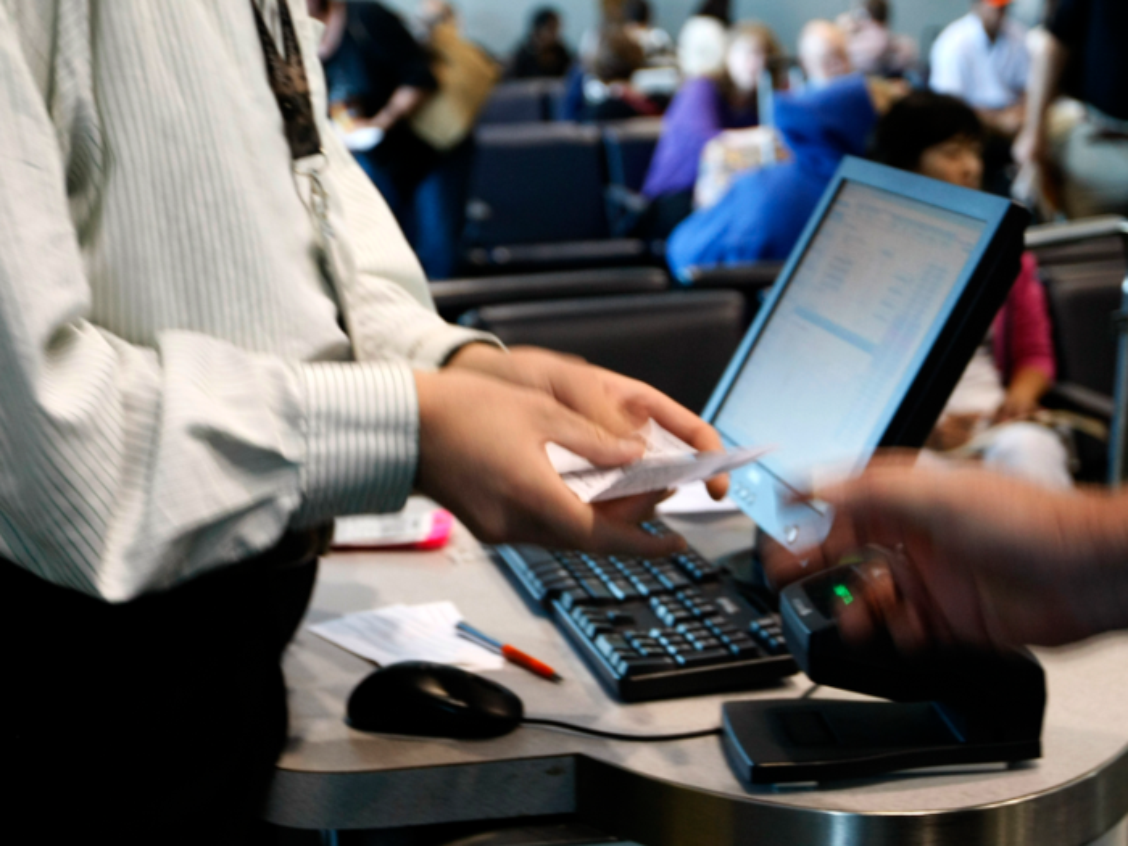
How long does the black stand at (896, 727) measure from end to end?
7.7 inches

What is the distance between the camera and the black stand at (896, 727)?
43.9 inches

